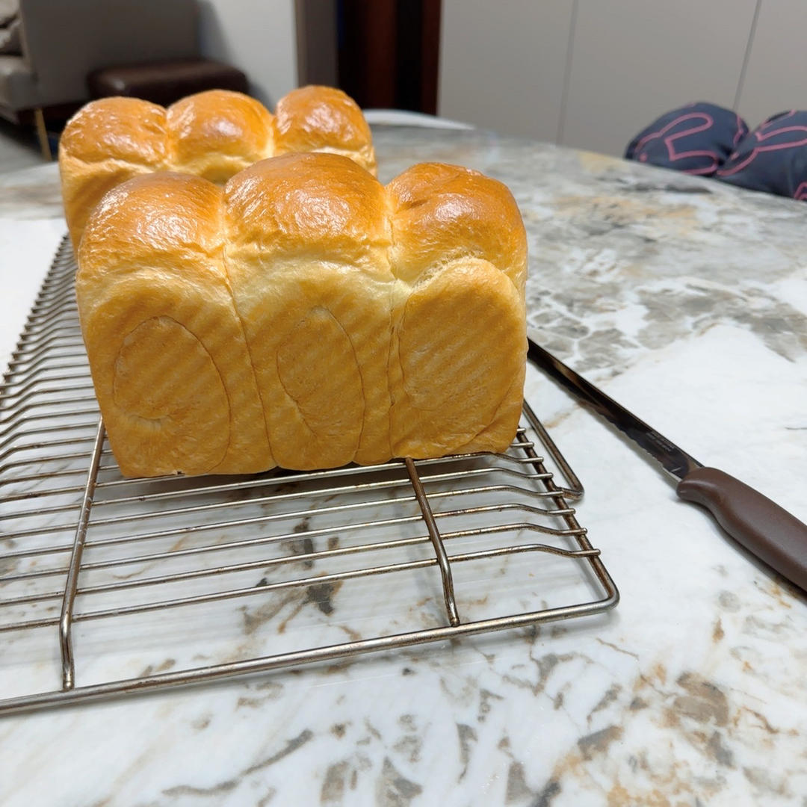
Where along the depth axis is the rounded bread top at pixel (306, 208), counting from the camera? A rough figure will do.
about 475 millimetres
Depth of the bread loaf at pixel (302, 314) from the viewer? A rough figure will do.
about 482 millimetres
Estimate how far from the lens point (471, 418) is. A rough figure will do.
about 516 millimetres
What distance separates point (110, 261) from the camera? A rough figure will do.
about 471 millimetres
Where along the depth axis is point (751, 574), counting from the camera? A rough figure will do.
about 473 millimetres
I'd like to know the distance between point (110, 261) and the rounded bread top at pixel (306, 208). A rough figure will do.
about 89 millimetres
